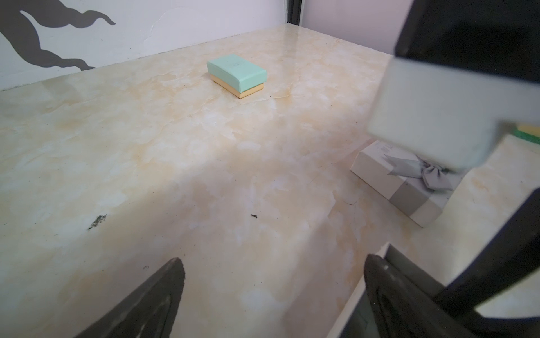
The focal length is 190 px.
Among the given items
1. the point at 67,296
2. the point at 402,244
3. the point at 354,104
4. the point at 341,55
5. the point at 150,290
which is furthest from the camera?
the point at 341,55

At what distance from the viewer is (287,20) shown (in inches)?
24.11

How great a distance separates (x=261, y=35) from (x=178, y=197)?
0.458m

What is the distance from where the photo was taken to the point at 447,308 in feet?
0.234

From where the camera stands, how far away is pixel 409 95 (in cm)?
4.6

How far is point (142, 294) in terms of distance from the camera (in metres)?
0.068

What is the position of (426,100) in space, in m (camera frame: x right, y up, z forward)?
(0.036, 0.013, 0.045)

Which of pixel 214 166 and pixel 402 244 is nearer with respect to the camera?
pixel 402 244

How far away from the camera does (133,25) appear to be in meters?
0.350

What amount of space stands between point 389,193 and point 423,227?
35mm

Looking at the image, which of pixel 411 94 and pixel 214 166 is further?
pixel 214 166

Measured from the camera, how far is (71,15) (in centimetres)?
29.4

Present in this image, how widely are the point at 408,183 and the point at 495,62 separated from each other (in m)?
0.144

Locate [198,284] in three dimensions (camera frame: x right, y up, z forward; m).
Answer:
(-0.049, -0.076, 0.124)

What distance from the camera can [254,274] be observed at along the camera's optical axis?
130 mm

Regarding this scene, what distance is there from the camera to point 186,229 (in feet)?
0.482

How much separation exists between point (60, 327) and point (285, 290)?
0.130 m
